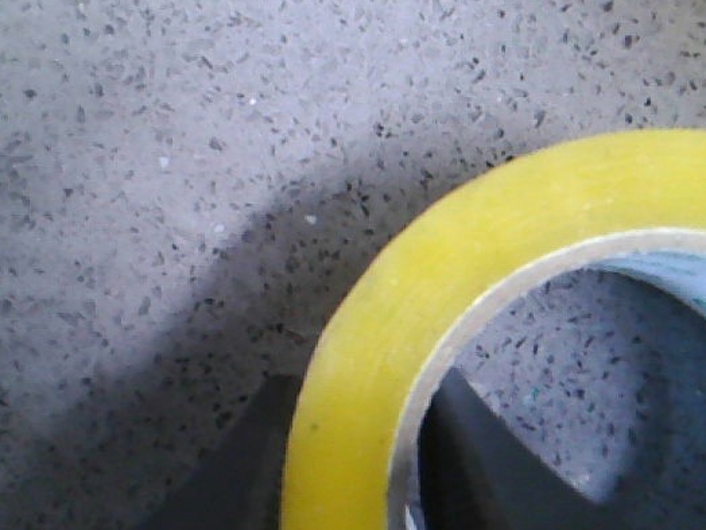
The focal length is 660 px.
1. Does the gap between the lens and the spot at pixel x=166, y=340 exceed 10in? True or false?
false
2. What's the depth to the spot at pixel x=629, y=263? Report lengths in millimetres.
approx. 108mm
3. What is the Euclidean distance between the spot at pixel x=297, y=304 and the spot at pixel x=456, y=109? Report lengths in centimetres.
approx. 5cm
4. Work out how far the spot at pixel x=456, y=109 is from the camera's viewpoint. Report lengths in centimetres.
approx. 13cm
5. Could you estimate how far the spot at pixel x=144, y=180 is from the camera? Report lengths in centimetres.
approx. 13cm
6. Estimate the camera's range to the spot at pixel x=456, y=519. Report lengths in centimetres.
approx. 8cm
